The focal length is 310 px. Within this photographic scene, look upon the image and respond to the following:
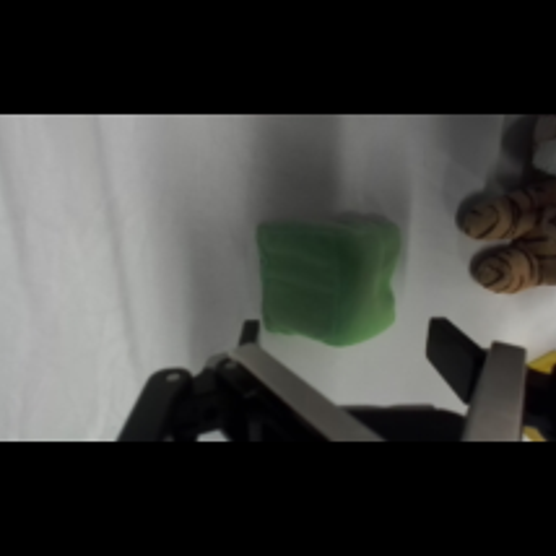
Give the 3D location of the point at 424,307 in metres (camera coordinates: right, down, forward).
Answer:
(0.111, 0.023, 0.235)

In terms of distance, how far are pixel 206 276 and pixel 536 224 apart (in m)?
0.22

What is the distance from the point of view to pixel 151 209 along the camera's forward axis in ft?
0.70

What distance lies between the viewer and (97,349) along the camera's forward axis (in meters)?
0.24

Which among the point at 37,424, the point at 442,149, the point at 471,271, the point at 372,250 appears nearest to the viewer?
the point at 372,250

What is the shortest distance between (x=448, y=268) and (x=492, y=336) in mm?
69

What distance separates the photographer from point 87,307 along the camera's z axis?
22.9 cm

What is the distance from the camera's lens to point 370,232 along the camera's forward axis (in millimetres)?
191

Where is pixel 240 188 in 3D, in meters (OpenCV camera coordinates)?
(-0.025, -0.060, 0.212)

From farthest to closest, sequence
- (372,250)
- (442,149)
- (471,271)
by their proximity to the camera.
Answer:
(471,271) → (442,149) → (372,250)

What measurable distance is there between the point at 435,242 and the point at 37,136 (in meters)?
0.27

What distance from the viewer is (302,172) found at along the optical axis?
8.29 inches

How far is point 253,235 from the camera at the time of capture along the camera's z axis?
219mm

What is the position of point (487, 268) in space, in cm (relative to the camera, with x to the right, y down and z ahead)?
(14.5, -0.6, 21.7)

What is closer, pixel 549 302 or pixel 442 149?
pixel 442 149

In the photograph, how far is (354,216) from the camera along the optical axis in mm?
218

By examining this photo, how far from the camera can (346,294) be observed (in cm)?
18.3

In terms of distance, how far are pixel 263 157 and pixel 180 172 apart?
56 millimetres

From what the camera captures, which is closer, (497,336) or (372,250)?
(372,250)

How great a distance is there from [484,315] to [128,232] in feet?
0.88

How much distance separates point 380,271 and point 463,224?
0.07 m

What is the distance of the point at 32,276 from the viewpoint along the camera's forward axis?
22.3cm
